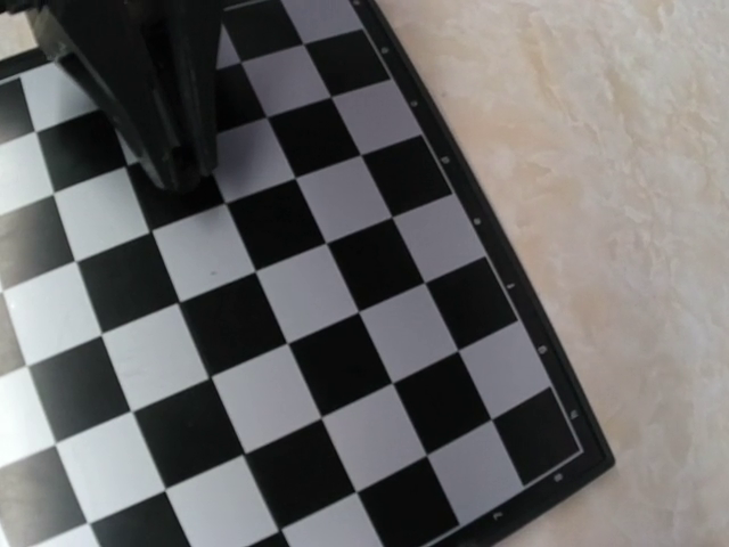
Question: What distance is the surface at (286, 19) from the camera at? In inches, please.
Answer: 10.5 in

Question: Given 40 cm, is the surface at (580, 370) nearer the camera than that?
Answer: yes

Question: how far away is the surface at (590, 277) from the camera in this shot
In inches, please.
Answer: 11.0 in

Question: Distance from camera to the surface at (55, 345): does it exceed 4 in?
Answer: yes

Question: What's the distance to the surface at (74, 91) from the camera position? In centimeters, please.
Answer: 23.4 cm

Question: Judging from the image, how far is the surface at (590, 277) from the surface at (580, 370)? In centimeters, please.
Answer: 4.8 cm

